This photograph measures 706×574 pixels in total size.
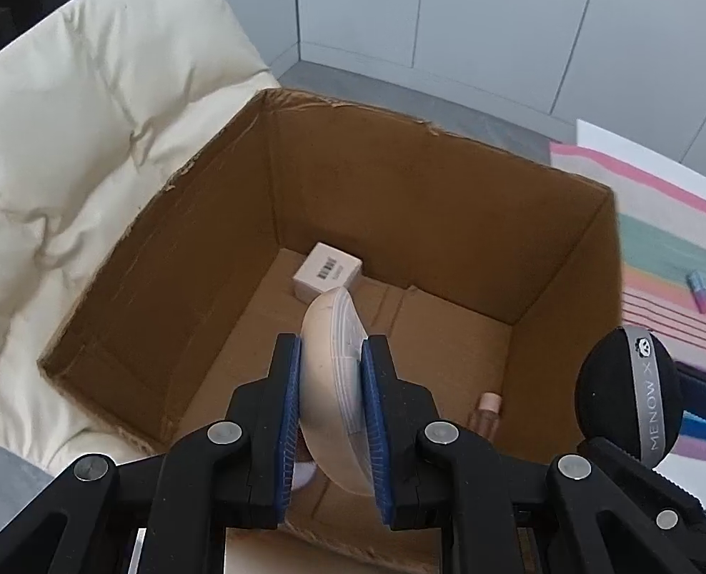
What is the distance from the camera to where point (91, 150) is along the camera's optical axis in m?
0.343

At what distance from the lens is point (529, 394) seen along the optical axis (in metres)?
0.343

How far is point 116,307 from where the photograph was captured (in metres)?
0.256

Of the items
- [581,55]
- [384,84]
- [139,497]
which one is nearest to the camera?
[139,497]

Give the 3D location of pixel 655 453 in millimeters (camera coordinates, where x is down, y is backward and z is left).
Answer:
(63, -123, -110)

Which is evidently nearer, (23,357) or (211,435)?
(211,435)

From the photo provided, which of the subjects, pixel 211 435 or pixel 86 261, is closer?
pixel 211 435

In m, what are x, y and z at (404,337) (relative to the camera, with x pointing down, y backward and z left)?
(0.053, -0.450, -0.053)

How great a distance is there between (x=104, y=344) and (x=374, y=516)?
265 millimetres

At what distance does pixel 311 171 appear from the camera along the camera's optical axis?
38.7 cm

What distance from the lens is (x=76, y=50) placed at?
0.998 feet

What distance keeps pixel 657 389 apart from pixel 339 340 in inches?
4.75

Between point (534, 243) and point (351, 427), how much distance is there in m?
0.306

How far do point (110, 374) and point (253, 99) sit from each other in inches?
9.19

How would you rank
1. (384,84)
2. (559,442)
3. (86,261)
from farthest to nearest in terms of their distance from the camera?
(384,84) → (86,261) → (559,442)

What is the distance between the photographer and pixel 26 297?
0.969ft

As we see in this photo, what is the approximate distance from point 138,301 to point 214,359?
6.20 inches

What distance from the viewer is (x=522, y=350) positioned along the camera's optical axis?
0.405 meters

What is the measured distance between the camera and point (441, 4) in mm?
1058

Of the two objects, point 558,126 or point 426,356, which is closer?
point 426,356

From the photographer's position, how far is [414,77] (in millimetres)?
1314

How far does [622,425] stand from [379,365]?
0.321 ft

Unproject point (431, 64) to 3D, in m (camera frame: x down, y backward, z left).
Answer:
(-0.694, -1.245, -0.257)
